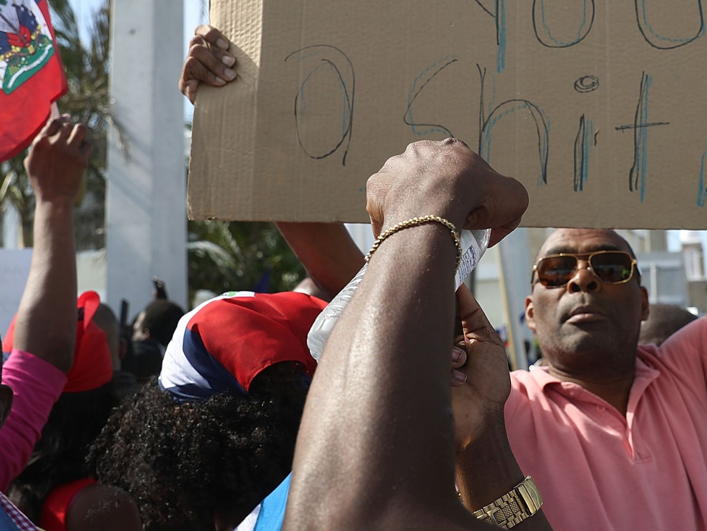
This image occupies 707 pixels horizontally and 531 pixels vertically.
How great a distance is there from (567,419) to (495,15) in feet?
3.61

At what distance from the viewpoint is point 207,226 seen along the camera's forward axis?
18.1 metres

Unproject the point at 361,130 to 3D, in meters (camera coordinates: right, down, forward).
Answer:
(0.02, -0.25, 1.93)

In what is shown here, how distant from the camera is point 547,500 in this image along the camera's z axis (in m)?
2.32

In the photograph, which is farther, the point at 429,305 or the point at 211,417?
the point at 211,417

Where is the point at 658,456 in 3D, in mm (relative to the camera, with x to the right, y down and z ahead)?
(754, 474, 2478)

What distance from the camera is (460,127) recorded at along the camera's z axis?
1953mm

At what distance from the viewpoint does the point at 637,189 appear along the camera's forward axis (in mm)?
1964

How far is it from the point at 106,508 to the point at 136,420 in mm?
580

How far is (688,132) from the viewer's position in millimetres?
1971

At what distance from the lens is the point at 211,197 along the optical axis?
1.87 m

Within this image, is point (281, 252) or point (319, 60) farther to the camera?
point (281, 252)

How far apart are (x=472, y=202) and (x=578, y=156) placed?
3.02 feet

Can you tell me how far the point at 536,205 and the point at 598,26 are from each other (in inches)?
15.0

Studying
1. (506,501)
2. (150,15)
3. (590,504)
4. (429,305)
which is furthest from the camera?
(150,15)

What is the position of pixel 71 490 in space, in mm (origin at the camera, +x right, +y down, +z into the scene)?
(-749, 601, 2832)

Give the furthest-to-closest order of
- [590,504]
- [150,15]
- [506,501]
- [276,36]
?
[150,15], [590,504], [276,36], [506,501]

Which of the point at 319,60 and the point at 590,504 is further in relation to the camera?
the point at 590,504

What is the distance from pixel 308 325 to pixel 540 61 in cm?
68

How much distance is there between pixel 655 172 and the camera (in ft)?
6.47

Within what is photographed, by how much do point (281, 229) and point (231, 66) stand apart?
419 millimetres

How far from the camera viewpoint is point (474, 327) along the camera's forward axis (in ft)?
5.22

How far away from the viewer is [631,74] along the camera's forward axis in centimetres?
197
